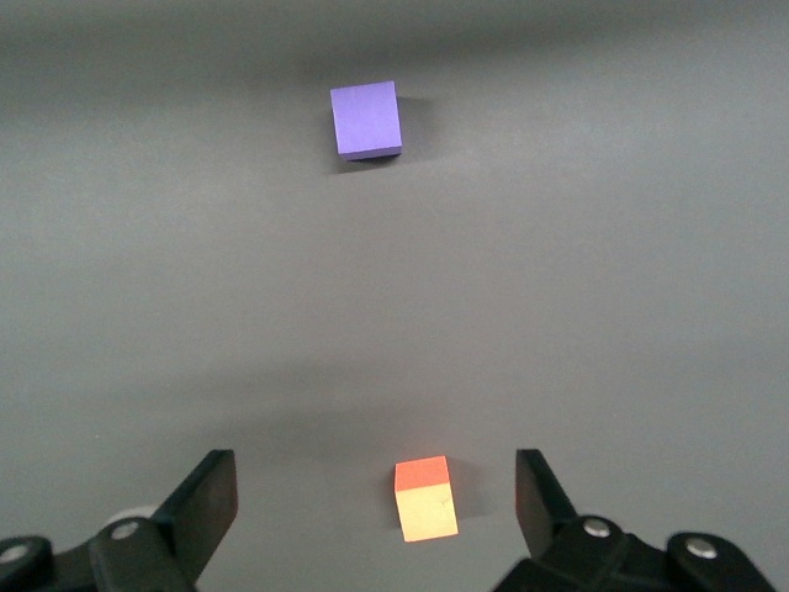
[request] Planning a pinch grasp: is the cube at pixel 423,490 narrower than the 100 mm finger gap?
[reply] Yes.
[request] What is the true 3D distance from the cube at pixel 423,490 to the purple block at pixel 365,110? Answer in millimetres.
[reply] 397 mm.
